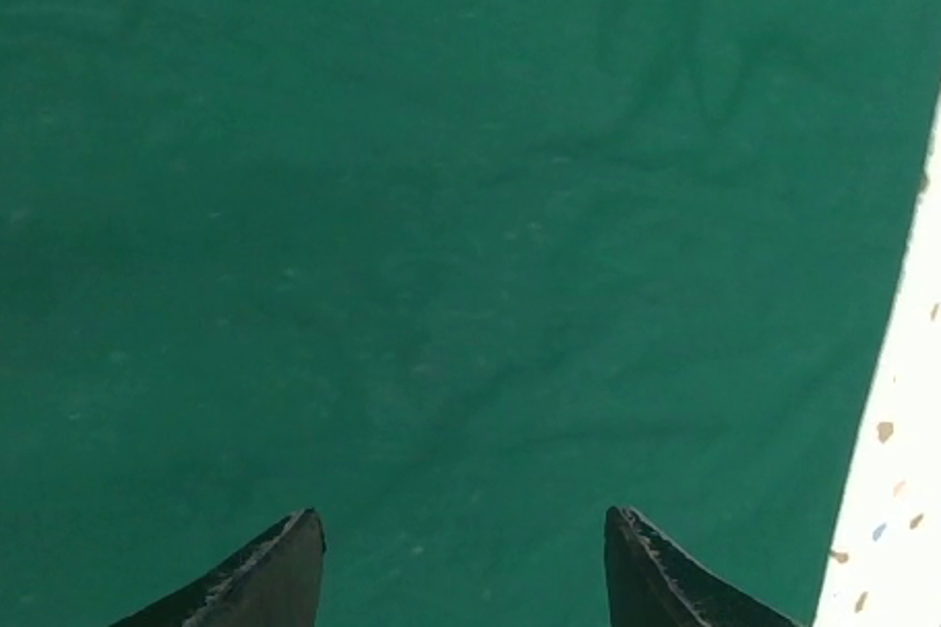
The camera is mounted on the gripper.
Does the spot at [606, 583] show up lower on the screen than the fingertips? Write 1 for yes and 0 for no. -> 1.
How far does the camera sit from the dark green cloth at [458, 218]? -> Maybe 271 millimetres.
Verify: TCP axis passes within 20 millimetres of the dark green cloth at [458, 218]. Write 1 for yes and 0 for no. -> 0
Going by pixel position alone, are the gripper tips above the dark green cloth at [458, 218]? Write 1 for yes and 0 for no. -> 0.
